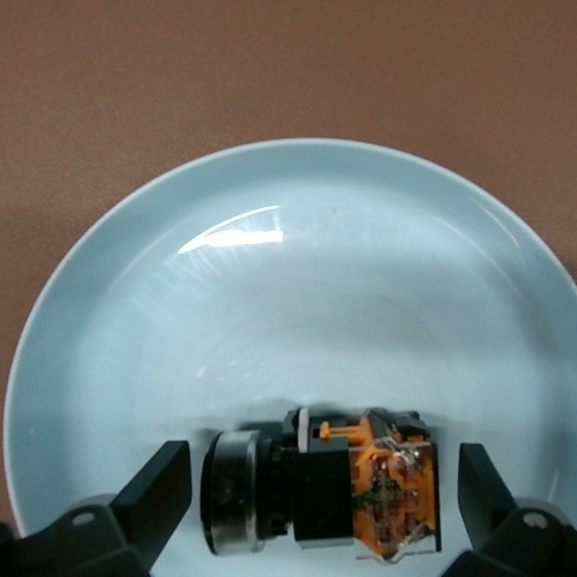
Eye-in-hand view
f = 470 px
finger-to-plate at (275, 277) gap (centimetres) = 7.1
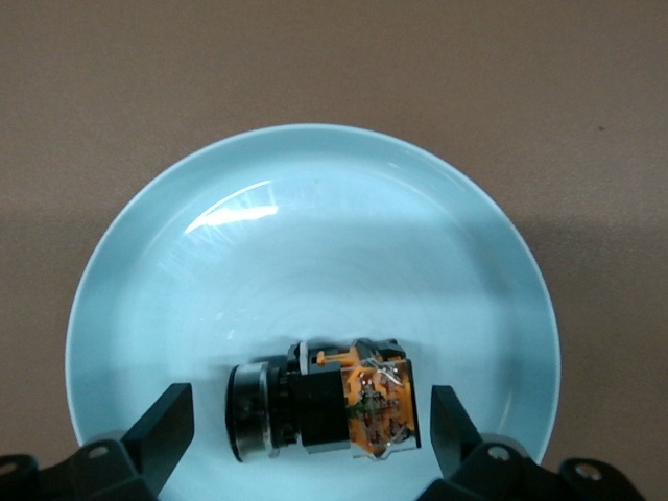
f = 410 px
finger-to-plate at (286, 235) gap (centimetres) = 7.1
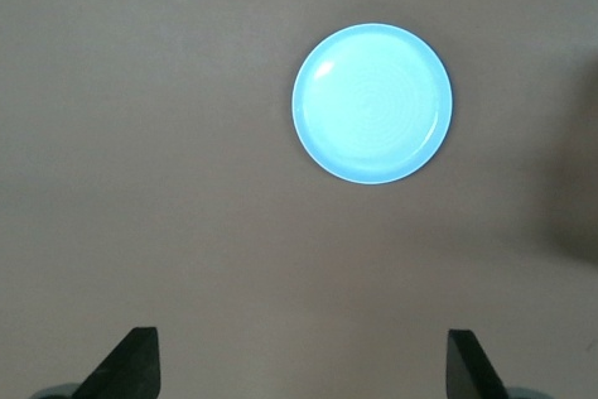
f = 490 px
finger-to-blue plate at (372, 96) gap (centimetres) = 44.7
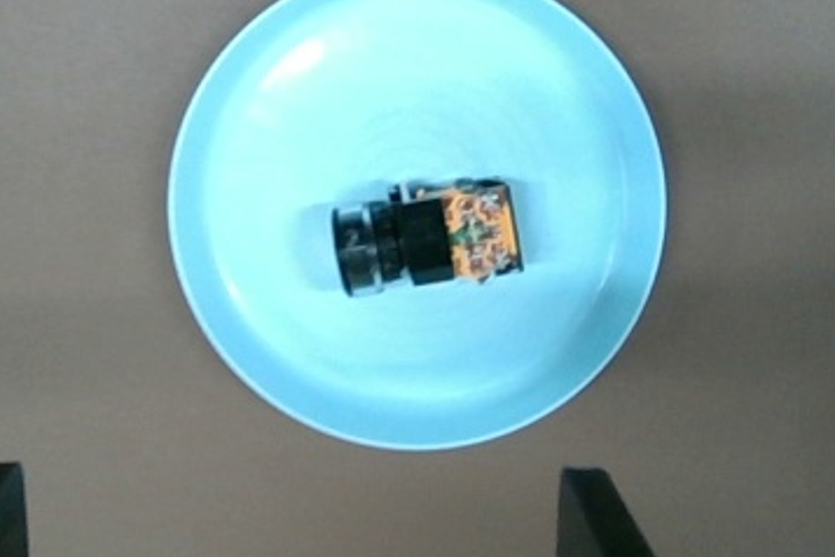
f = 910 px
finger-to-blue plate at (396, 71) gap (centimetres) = 21.0
